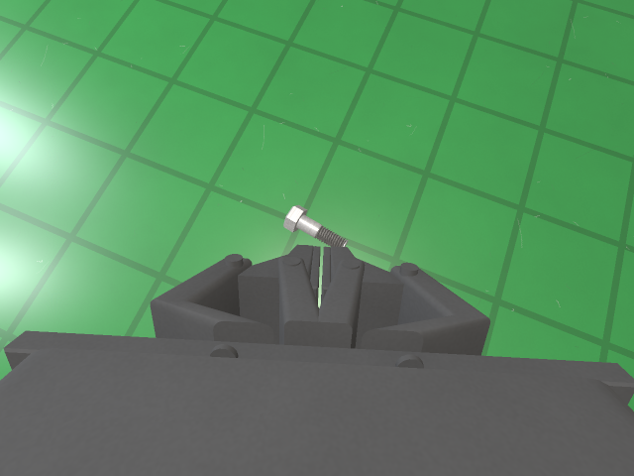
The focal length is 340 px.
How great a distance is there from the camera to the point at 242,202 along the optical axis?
18.6cm

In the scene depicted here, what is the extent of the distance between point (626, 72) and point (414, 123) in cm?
14.0

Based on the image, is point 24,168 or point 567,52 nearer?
point 24,168

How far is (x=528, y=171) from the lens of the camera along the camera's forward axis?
19.3 cm

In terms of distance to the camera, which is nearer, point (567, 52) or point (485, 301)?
point (485, 301)

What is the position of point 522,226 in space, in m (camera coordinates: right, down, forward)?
(0.111, -0.006, 0.183)

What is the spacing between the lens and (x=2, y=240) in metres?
0.180

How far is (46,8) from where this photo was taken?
0.225 meters

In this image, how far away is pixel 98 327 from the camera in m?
0.167

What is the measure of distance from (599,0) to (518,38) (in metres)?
0.068

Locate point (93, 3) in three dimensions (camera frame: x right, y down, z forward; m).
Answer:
(-0.148, -0.156, 0.226)

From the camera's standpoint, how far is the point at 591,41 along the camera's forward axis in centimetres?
21.9

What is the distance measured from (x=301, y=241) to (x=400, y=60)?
0.133 metres

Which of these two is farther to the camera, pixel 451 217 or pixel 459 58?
pixel 459 58

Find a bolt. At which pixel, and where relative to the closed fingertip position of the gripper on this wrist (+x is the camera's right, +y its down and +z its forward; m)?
(311,227), offset (-0.004, -0.018, 0.062)

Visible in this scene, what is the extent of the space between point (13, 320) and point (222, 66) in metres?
0.179

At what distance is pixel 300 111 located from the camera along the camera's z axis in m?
0.203

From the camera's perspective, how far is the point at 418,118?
0.202 m
